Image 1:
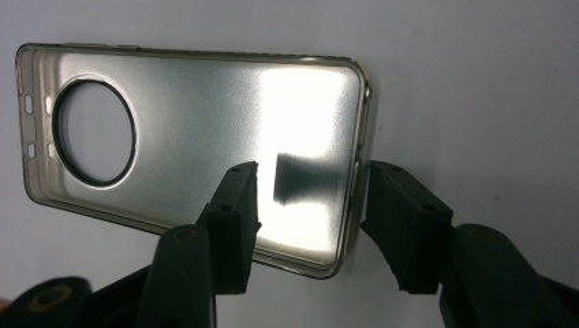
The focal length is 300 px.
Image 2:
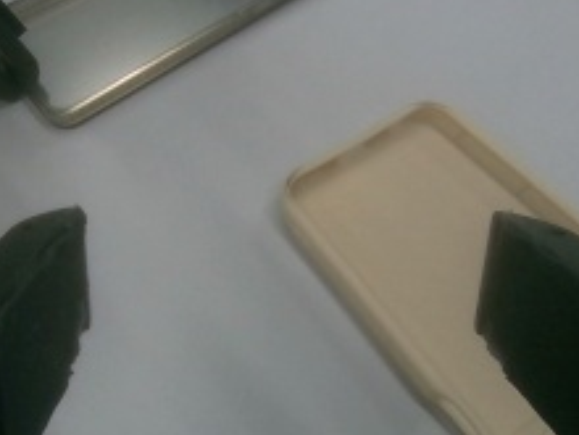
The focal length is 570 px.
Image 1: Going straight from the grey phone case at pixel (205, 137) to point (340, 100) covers 2.4 inches.
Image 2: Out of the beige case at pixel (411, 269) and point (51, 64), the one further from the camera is point (51, 64).
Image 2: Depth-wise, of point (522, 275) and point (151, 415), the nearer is point (522, 275).
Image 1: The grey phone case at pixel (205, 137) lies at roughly 5.2 inches from the camera.
